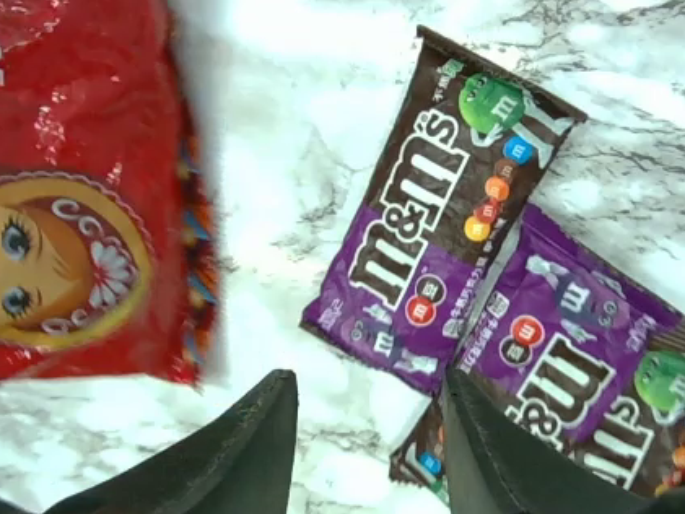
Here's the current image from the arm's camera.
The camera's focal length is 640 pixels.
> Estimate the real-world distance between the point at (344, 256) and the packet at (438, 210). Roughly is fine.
~4 cm
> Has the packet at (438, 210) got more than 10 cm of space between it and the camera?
yes
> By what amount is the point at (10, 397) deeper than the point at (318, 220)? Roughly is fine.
~8 cm
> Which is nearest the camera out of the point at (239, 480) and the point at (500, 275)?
the point at (239, 480)
